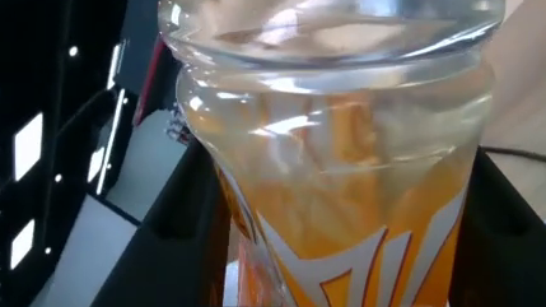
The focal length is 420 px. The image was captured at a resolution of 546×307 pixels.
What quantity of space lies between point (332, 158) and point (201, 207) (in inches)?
1.23

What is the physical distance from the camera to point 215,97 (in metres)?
0.080

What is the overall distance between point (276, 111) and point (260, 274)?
38 millimetres

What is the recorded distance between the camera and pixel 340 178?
0.075 m

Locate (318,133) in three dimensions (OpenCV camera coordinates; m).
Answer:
(0.008, -0.004, 0.074)

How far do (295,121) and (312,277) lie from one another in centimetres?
3.2

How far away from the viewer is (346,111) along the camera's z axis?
0.073m

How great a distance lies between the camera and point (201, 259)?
0.077 m

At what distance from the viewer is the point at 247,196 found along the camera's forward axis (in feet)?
0.270

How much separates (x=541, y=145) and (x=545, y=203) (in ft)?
0.167

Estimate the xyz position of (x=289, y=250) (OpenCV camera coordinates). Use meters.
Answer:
(0.003, 0.019, 0.083)

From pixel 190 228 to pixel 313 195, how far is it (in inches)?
1.04

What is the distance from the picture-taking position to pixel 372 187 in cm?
7.5

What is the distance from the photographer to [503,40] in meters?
0.428

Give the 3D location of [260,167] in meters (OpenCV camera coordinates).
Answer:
(-0.002, 0.002, 0.079)

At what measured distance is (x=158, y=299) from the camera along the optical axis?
0.229ft

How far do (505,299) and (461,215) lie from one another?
0.019 meters

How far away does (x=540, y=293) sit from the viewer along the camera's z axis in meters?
0.065
